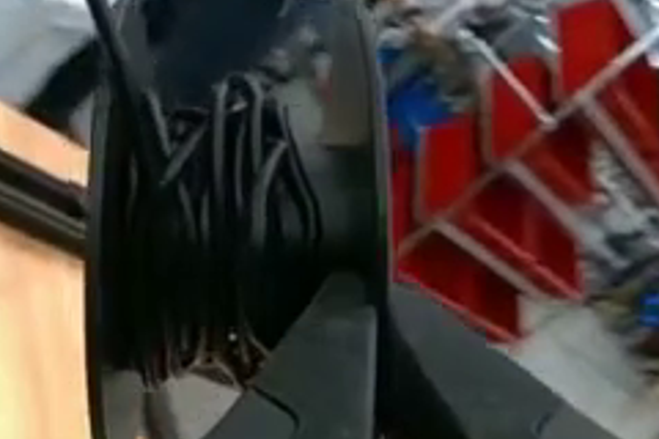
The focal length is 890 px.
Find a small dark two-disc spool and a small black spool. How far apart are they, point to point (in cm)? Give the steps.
Small dark two-disc spool: pixel (119, 330), depth ≈ 12.0 cm
Small black spool: pixel (273, 220), depth ≈ 11.9 cm
Offset in the image plane ≈ 2.5 cm
Depth offset = 12.0 - 11.9 = 0.1 cm
Total distance = √(offset in the image plane² + depth offset²) = √(2.5² + 0.1²) = 2.5 cm
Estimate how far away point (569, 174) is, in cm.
327.3
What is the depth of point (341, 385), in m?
0.076
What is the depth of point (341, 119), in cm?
12.5
